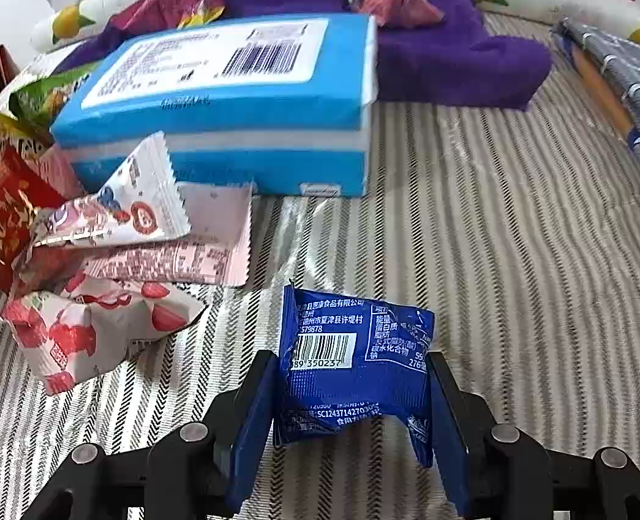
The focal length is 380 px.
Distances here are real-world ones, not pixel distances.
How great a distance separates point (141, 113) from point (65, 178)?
67 millimetres

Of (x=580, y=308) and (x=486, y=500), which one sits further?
(x=580, y=308)

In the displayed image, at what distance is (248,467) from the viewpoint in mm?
76

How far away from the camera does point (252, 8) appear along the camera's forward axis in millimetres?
326

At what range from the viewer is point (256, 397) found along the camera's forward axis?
0.090 meters

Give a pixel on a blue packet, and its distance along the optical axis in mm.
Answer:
(355, 362), 104 mm

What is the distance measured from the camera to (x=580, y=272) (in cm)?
14.0

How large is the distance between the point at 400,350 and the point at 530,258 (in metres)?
0.086

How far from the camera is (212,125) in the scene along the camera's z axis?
14.2cm

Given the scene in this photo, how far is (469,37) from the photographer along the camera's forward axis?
0.713 feet

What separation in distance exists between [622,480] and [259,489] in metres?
0.105

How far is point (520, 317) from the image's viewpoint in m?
0.133

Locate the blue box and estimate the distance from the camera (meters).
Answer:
(233, 92), 0.131 meters

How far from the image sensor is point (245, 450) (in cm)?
7.5

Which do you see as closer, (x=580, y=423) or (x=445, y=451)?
(x=445, y=451)

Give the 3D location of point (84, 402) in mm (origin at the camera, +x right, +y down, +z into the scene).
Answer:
(-98, 57, 126)

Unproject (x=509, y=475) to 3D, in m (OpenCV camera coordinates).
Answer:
(0.036, 0.042, 0.057)

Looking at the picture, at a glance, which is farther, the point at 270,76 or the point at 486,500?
the point at 270,76

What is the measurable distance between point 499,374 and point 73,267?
0.611 feet
